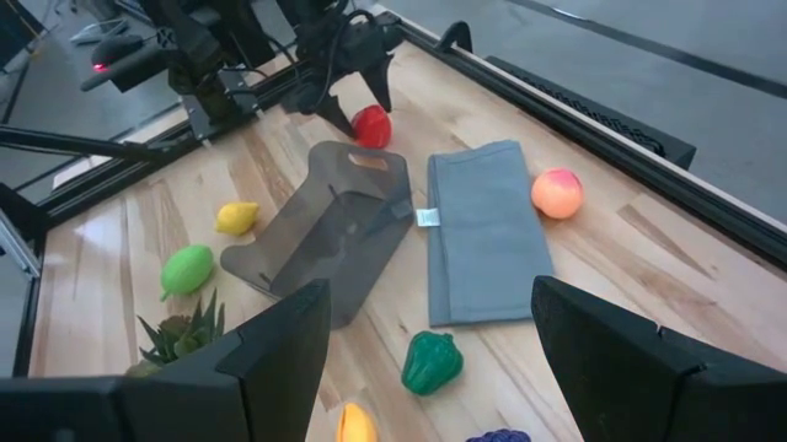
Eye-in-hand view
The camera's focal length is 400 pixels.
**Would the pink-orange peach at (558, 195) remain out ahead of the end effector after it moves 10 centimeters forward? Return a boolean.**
true

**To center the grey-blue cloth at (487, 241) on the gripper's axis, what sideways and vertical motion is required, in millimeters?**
87 to the right / 112 down

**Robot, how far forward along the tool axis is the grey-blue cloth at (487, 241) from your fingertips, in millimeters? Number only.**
294

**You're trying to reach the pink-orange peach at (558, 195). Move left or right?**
right

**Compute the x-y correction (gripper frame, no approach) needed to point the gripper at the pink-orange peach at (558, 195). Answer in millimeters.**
156 to the right / 61 down

